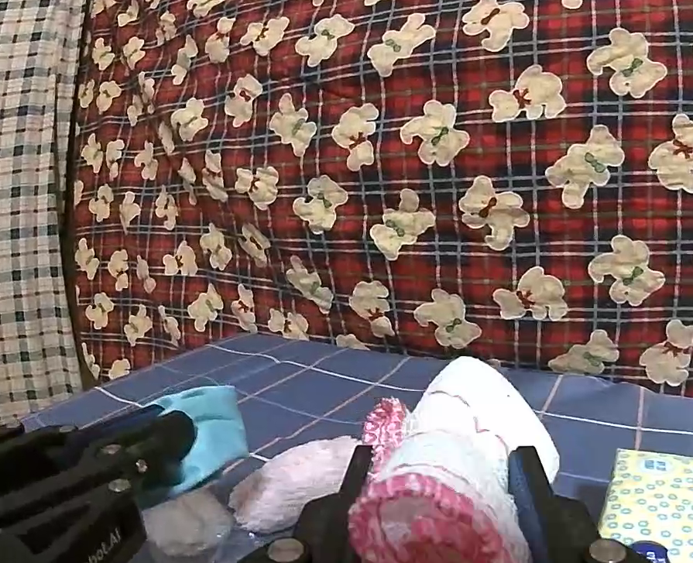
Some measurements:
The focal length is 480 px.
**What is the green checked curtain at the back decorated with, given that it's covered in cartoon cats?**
The red plaid fabric at the back is decorated with cream teddy bears, not cats.

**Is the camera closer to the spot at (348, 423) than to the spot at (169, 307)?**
yep

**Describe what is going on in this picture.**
Black gripper jaws are around a white, rolled-looking cloth item with pink trim, above a blue checked surface. Another black robot arm on the left is by a light blue cloth, with pale fluffy items in between and a yellow patterned packet on the right. Plaid fabric hangs behind everything.

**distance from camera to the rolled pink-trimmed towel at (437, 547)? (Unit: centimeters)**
6.7 centimetres

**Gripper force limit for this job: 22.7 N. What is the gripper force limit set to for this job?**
The gripper force limit is set to 22.7 N.

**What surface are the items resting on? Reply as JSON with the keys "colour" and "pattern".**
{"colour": "blue", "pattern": "checked with thin pale lines"}

